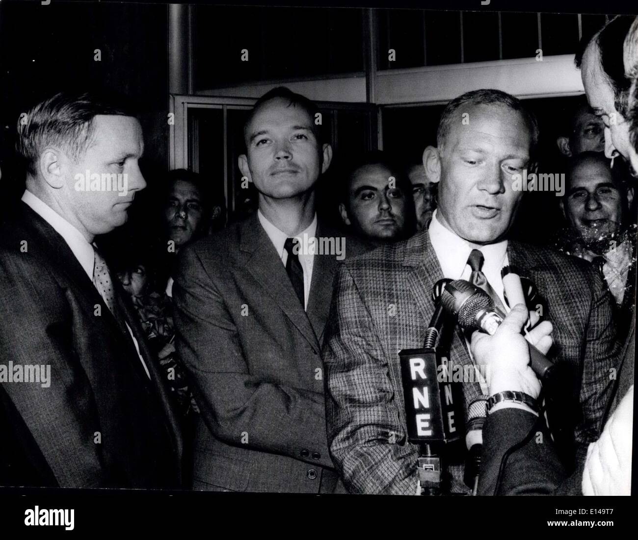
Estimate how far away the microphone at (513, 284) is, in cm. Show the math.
Opposite edges: (506, 266), (515, 306)
Real size across the line of sight ≈ 12.3 cm
Size in the image = √((515 - 506)² + (306 - 266)²) = 41 px
Focal length ≈ 760 px
Distance from the camera = focal length · real size / size in the image = 760 · 12.3 / 41 = 228.0 cm
